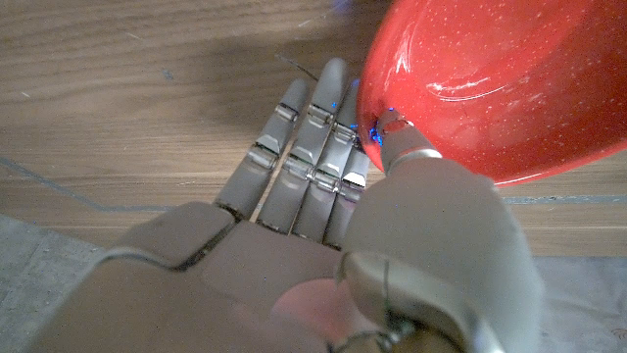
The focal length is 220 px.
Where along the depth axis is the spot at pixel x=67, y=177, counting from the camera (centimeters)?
28.0 cm.
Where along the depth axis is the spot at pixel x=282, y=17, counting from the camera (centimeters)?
12.6 cm.
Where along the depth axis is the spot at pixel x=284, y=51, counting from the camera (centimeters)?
14.2 cm.
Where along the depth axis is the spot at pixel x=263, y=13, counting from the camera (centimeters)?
12.5 cm.
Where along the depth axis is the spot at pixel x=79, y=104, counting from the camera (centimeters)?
18.3 cm.
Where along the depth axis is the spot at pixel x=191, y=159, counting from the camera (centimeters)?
24.0 cm.
